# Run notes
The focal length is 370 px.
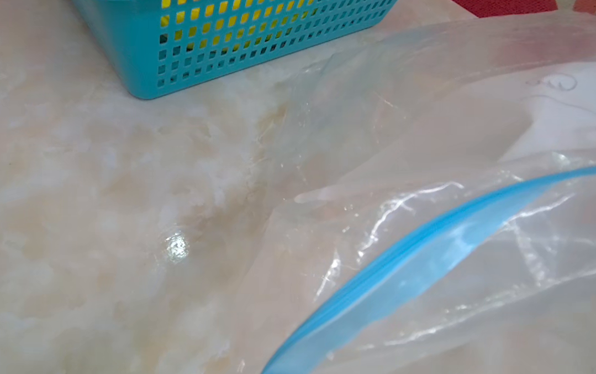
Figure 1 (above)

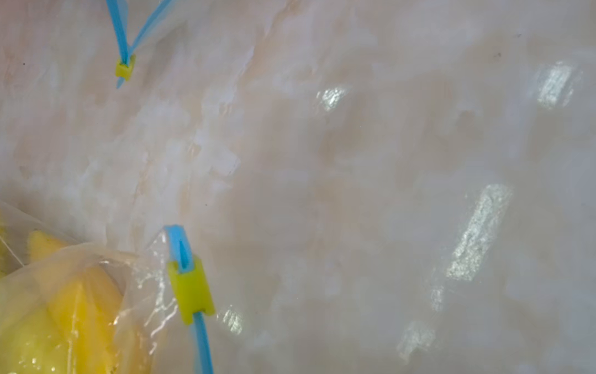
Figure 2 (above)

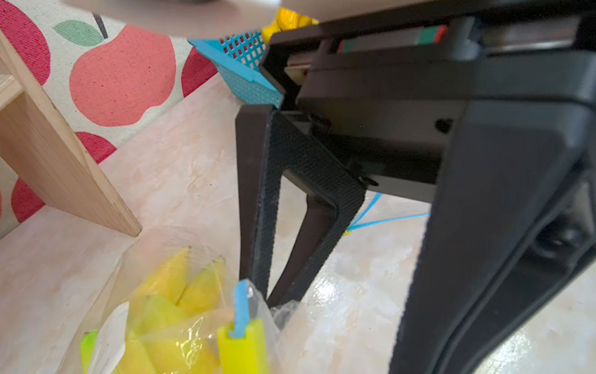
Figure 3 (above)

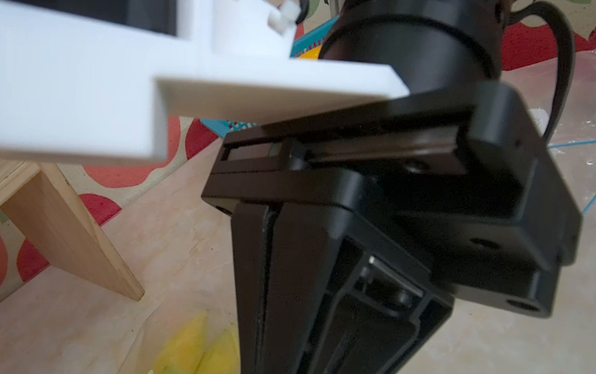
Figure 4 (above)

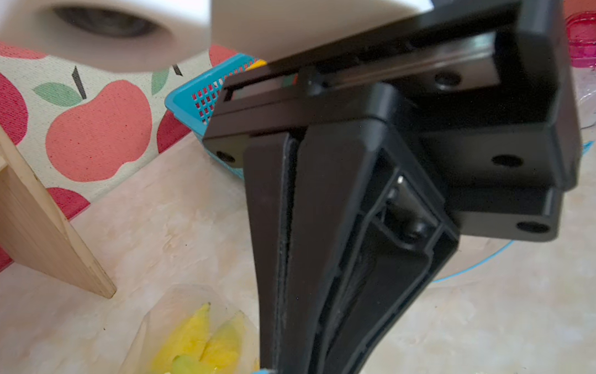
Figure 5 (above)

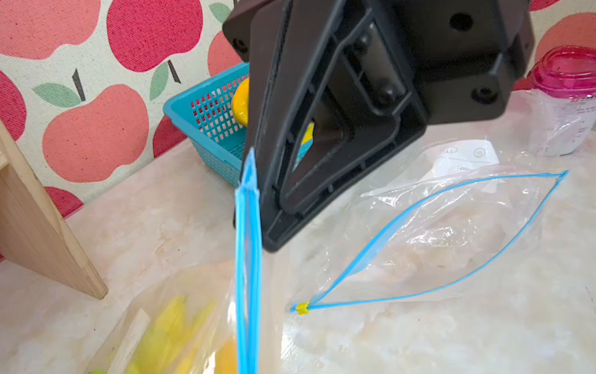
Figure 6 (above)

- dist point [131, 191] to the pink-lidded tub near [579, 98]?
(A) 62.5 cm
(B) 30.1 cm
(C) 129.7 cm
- (A) 62.5 cm
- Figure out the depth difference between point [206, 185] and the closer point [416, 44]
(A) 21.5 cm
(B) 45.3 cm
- (B) 45.3 cm
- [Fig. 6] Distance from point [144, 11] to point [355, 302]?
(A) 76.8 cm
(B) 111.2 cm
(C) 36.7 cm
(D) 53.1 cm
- (D) 53.1 cm
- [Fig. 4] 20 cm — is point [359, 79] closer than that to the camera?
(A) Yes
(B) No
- (A) Yes
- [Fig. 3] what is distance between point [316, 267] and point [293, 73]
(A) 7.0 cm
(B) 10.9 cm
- (A) 7.0 cm
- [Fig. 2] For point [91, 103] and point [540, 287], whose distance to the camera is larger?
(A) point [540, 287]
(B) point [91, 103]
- (B) point [91, 103]
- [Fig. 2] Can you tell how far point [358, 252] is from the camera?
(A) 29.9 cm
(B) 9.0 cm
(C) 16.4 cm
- (C) 16.4 cm
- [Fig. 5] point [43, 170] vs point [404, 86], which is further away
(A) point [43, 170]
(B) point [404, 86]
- (A) point [43, 170]
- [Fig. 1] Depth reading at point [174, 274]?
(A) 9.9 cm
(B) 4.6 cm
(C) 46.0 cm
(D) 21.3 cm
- (D) 21.3 cm
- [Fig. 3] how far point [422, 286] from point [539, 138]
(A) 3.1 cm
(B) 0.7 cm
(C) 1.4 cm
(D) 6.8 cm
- (A) 3.1 cm
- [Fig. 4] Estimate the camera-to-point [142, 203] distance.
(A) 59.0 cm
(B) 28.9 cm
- (A) 59.0 cm
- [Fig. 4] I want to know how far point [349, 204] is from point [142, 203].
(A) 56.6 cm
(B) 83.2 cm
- (A) 56.6 cm
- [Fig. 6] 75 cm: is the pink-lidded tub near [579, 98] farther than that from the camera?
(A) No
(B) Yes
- (A) No
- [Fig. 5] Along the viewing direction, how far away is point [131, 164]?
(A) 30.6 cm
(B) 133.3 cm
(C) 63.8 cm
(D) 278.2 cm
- (C) 63.8 cm
